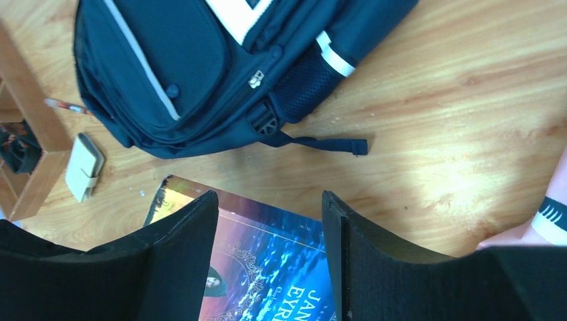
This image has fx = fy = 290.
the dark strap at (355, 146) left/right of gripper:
right
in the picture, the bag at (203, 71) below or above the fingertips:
above
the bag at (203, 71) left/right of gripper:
left
